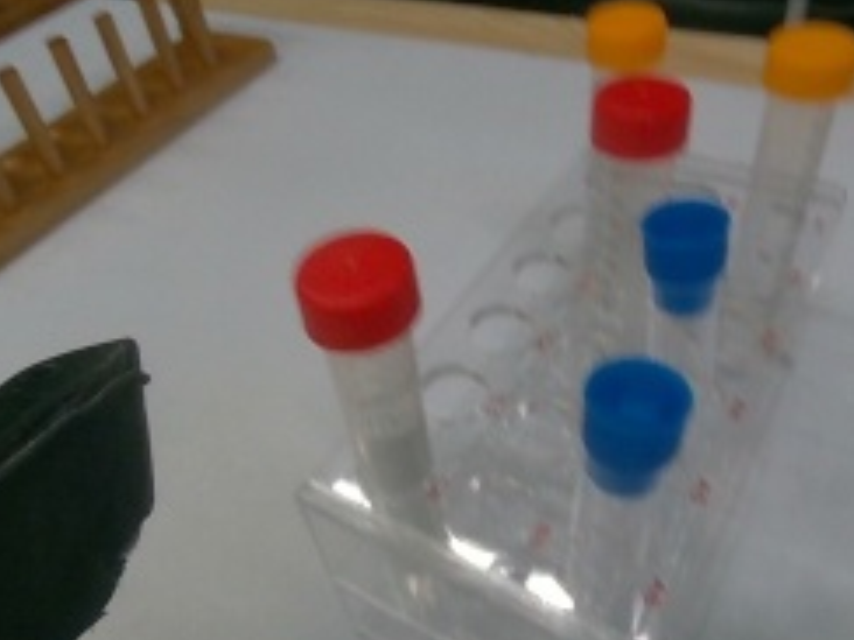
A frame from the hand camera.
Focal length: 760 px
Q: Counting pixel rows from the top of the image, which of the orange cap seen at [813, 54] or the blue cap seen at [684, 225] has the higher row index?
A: the blue cap
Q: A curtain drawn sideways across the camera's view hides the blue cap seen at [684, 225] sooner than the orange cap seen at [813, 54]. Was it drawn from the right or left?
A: left
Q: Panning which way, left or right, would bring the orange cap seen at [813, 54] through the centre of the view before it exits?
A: right
